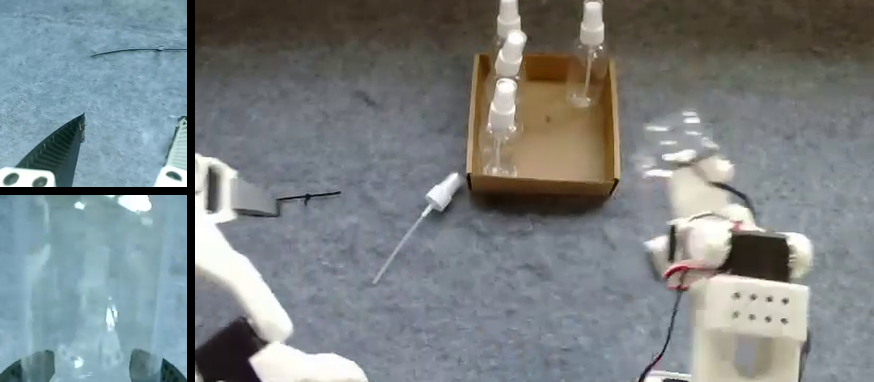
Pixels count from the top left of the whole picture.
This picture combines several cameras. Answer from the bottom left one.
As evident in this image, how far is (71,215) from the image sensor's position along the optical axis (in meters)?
0.17

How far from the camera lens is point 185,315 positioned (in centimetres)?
22.6

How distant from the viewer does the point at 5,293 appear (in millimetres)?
215

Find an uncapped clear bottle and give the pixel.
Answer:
[93, 272]

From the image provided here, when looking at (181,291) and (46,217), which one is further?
(181,291)

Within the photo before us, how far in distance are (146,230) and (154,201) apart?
0.079 feet

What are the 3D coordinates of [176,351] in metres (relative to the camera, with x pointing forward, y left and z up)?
(0.227, -0.061, -0.046)

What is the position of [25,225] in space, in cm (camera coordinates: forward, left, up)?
(20.2, 4.3, 3.9)

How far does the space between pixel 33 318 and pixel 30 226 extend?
5.9cm

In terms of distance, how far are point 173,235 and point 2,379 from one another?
167 mm

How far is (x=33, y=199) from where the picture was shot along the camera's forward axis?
0.624 ft

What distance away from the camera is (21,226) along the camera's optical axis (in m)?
0.21

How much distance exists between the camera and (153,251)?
0.20m

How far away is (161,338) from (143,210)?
94 mm

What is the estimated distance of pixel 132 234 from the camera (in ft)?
0.59

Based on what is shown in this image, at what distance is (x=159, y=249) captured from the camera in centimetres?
21.0
